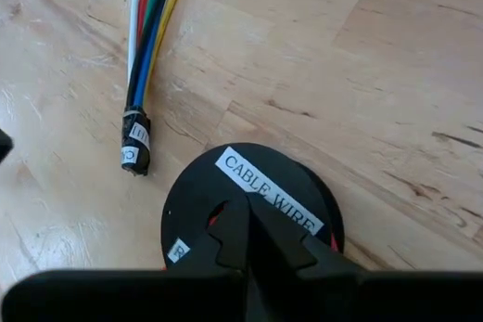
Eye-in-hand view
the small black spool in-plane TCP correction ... left 16 millimetres, then up 8 millimetres
